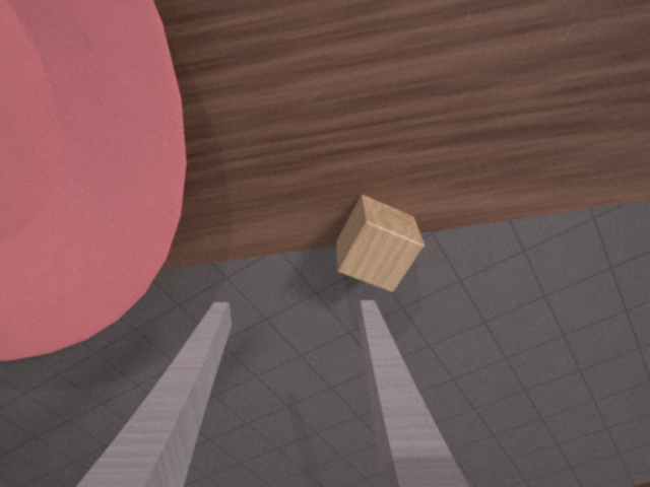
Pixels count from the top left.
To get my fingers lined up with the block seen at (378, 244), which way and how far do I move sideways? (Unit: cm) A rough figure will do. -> 3 centimetres right.
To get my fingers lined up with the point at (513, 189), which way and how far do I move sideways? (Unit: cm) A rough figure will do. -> 10 centimetres right.
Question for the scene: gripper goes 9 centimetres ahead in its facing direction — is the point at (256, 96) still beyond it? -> No.
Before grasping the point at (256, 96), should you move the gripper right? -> No.
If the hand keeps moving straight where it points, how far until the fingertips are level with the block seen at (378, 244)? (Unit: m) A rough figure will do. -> 0.02 metres.
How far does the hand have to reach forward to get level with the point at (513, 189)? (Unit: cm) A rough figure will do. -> 5 centimetres.
